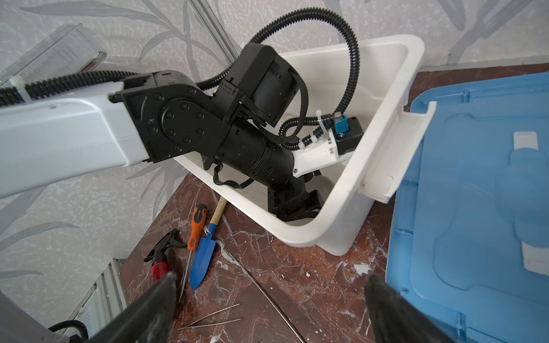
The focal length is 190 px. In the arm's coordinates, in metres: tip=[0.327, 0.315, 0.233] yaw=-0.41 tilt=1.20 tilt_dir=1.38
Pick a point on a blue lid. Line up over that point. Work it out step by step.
Blue lid: at (469, 230)
Going straight down, the gripper lands at: (352, 316)
Error right in the image ≈ 0.155 m
Error up in the image ≈ 0.071 m
Image right, in the arm's axes = (cos(yaw), sin(yaw)) = (cos(-0.41), sin(-0.41)) = (0.917, -0.399)
Image up, in the arm's axes = (-sin(yaw), cos(yaw)) = (0.399, 0.917)
Move = error right * image right + error up * image up = 0.155 * (0.917, -0.399) + 0.071 * (0.399, 0.917) = (0.170, 0.003) m
Target = tip + move = (0.327, 0.315) + (0.170, 0.003) = (0.497, 0.318) m
Distance to move = sqrt(0.170^2 + 0.003^2) = 0.170 m
Lined up already (within 0.02 m)? 0.170 >= 0.02, so no
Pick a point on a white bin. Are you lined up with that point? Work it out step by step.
White bin: at (367, 181)
Going straight down, the gripper lands at: (352, 316)
Error right in the image ≈ 0.062 m
Error up in the image ≈ 0.079 m
Image right, in the arm's axes = (cos(yaw), sin(yaw)) = (cos(-0.41), sin(-0.41)) = (0.917, -0.399)
Image up, in the arm's axes = (-sin(yaw), cos(yaw)) = (0.399, 0.917)
Move = error right * image right + error up * image up = 0.062 * (0.917, -0.399) + 0.079 * (0.399, 0.917) = (0.088, 0.048) m
Target = tip + move = (0.327, 0.315) + (0.088, 0.048) = (0.415, 0.363) m
Distance to move = sqrt(0.088^2 + 0.048^2) = 0.100 m
Lined up (within 0.02 m)? 0.100 >= 0.02, so no
